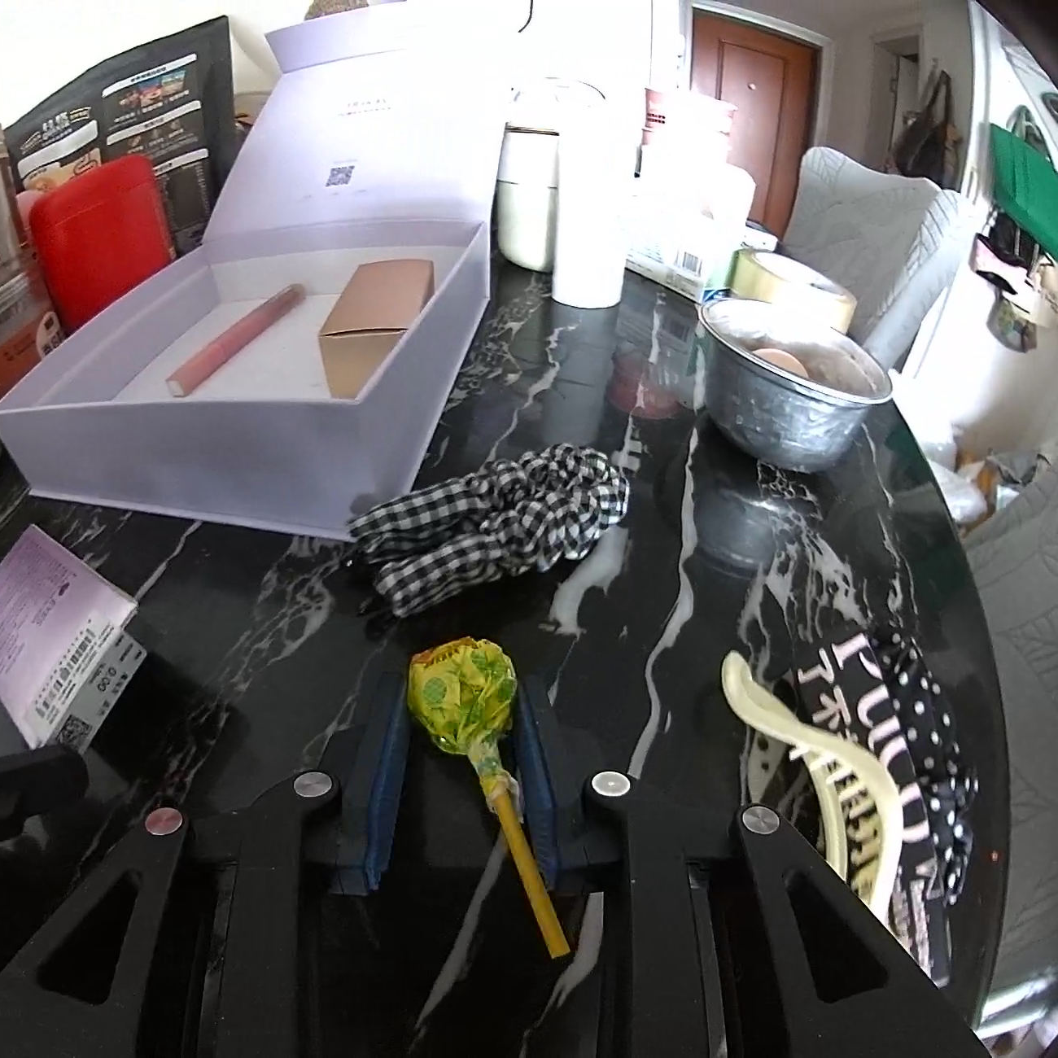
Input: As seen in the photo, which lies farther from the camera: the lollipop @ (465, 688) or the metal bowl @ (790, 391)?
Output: The metal bowl
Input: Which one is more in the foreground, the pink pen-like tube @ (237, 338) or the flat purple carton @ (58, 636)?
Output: The flat purple carton
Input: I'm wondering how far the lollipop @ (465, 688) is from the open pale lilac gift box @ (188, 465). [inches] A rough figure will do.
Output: 5 inches
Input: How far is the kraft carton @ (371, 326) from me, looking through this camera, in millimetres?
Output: 196 millimetres
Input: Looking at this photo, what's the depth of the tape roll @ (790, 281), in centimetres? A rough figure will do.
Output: 25 centimetres
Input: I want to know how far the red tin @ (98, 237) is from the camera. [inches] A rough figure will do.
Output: 8 inches
